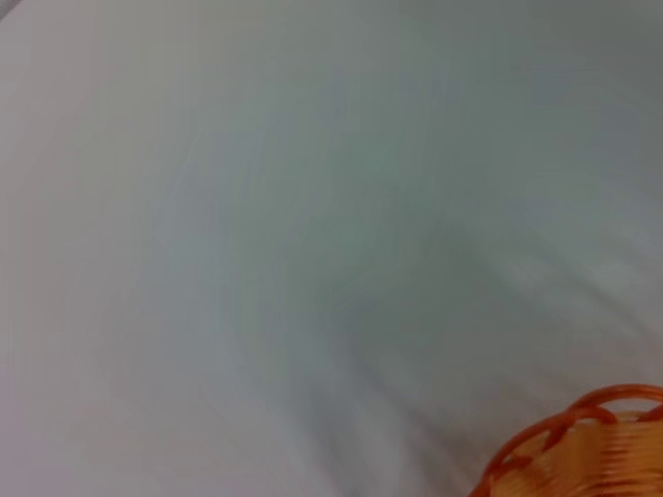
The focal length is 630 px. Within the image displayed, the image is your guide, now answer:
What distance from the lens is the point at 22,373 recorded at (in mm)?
232

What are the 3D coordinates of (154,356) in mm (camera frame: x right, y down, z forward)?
(-64, 39, 230)

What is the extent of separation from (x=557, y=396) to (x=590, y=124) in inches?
3.97

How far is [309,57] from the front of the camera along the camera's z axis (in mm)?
254

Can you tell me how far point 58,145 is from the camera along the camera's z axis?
0.827 feet

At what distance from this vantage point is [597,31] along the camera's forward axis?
24.9 centimetres

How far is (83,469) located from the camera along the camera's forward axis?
0.222 meters

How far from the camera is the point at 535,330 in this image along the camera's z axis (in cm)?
22.4

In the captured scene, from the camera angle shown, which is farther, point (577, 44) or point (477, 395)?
point (577, 44)

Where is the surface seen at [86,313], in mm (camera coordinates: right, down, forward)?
(-91, 24, 236)

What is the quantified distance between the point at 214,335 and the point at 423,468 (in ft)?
0.282

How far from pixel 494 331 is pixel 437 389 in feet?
0.094

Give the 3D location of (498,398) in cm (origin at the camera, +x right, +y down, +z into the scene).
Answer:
(5.7, 5.1, 21.9)

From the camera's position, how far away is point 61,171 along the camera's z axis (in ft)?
0.818

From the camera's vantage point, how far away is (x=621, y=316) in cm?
22.3

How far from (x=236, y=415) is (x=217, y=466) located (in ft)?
0.059

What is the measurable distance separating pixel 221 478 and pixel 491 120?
0.534ft

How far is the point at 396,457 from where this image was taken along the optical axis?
21.7 centimetres

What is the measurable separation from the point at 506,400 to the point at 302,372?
0.071 meters
